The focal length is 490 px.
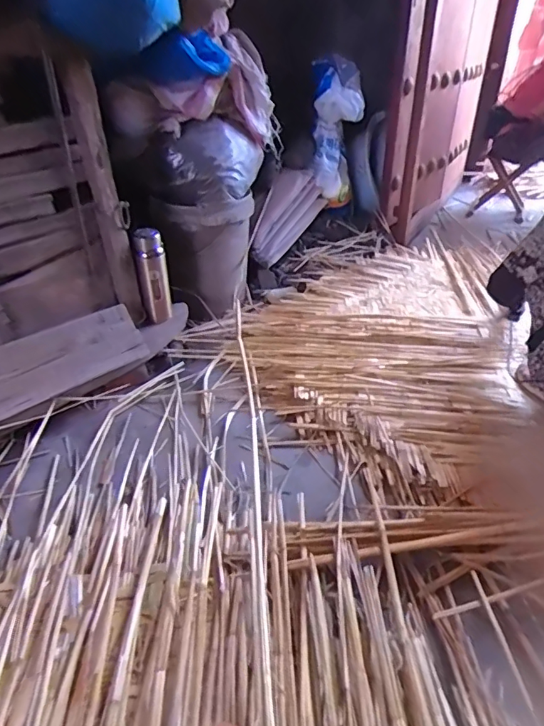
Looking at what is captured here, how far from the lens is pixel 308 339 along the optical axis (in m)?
1.45

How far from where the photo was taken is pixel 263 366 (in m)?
1.33

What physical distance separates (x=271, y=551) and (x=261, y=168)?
4.130 feet

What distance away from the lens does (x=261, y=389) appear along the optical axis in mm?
1269

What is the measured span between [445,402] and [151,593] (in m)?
0.79

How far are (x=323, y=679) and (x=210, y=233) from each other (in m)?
1.19

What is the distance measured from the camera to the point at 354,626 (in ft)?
2.38

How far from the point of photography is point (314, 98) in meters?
1.88

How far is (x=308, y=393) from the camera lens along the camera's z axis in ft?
4.04

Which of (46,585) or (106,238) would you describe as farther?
(106,238)

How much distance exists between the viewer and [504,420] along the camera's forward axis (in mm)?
1155

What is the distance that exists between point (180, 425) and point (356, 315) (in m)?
0.71

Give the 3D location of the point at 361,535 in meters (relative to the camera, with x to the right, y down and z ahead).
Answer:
(0.155, 0.297, 0.843)

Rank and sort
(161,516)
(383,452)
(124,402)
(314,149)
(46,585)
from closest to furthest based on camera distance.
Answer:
(46,585)
(161,516)
(383,452)
(124,402)
(314,149)

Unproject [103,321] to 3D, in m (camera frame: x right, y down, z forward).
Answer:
(-0.389, -0.096, 1.125)

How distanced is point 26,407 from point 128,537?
1.230ft

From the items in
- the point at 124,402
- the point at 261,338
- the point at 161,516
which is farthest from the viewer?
the point at 261,338

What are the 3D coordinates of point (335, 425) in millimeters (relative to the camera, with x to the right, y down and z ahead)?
(149, 146, 1143)

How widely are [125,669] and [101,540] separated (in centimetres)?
25.7

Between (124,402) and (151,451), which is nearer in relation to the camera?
(151,451)

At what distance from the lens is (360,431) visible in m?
1.12

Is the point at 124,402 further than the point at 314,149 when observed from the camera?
No

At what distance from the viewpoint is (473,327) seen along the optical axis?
1490 millimetres
